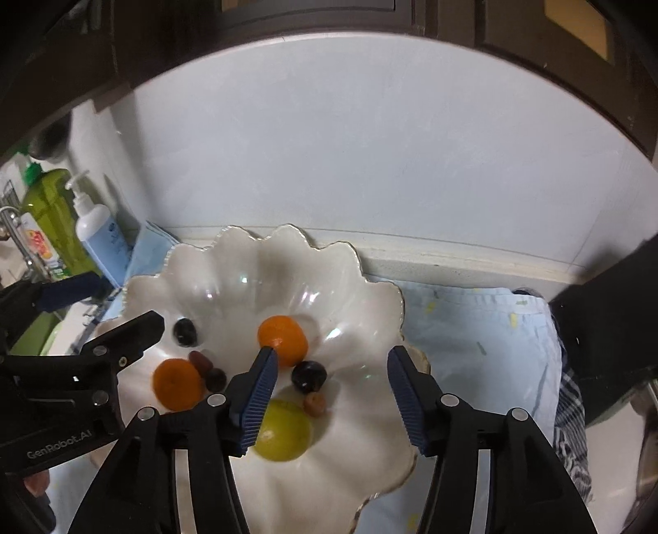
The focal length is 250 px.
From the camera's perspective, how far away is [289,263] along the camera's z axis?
0.245 metres

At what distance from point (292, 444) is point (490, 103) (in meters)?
0.281

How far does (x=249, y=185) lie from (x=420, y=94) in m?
0.173

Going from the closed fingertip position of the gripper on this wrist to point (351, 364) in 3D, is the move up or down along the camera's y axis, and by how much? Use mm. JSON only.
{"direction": "down", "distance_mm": 30}

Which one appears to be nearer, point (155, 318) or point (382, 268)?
point (155, 318)

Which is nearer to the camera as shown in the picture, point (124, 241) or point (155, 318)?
point (155, 318)

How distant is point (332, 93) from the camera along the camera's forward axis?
0.151 meters

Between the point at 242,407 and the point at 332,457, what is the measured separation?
0.394 feet

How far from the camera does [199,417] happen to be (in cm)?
6.5

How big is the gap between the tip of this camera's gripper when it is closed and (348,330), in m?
0.084

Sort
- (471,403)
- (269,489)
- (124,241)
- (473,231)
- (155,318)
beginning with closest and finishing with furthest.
(155,318), (269,489), (471,403), (473,231), (124,241)

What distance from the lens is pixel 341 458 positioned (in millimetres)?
147

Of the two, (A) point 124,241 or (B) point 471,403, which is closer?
(B) point 471,403

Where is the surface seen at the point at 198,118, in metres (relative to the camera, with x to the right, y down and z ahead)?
(-0.121, -0.148, 0.170)

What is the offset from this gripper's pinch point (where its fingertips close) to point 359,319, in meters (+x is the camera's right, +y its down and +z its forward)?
(0.021, -0.007, 0.076)

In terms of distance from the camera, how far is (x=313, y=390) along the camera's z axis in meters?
0.185

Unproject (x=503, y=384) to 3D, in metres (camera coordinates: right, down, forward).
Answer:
(0.162, 0.097, 0.187)

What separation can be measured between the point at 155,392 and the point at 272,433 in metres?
0.112

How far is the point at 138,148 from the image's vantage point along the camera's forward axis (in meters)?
0.190

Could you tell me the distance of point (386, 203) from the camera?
0.724 feet

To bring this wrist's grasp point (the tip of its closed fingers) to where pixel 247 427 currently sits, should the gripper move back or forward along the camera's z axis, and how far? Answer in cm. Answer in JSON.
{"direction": "back", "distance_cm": 5.9}

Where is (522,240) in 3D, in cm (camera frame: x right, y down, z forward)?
(20.5, -4.6, 21.7)

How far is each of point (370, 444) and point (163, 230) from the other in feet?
1.124

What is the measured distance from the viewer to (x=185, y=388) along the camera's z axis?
0.546 ft

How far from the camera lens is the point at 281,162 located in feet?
0.663

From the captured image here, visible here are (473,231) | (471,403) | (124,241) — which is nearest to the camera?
(471,403)

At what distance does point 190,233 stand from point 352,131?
0.231 m
